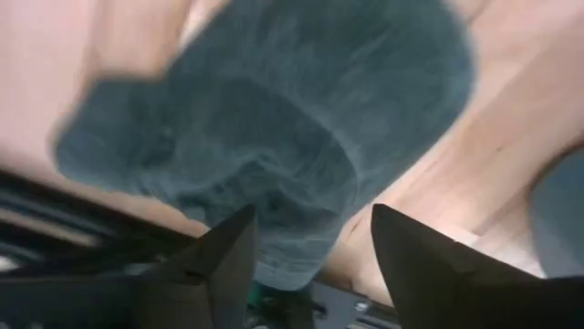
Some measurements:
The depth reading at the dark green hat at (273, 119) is 148 mm.
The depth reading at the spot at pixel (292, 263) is 207 mm.
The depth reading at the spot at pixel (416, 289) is 77 mm.
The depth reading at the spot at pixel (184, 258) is 65 mm.
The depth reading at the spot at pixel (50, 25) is 165 mm.
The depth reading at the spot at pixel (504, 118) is 198 mm.
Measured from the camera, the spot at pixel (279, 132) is 148 mm away.
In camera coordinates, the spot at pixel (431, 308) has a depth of 70 mm.
